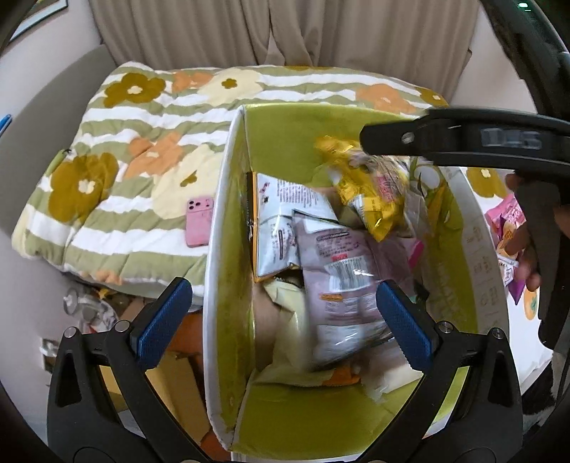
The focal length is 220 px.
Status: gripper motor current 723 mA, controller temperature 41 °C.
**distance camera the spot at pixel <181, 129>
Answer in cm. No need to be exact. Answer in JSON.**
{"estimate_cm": 66}

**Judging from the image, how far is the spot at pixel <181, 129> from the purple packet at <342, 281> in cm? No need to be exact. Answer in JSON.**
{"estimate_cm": 74}

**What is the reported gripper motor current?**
The reported gripper motor current is 723 mA.

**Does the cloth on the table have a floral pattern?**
Yes, it does.

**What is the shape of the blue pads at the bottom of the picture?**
The blue pads are roughly rectangular with rounded corners.

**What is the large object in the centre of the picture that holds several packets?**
A green plastic bin

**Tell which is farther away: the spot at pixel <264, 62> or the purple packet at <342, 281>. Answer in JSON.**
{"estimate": "spot at pixel <264, 62>"}

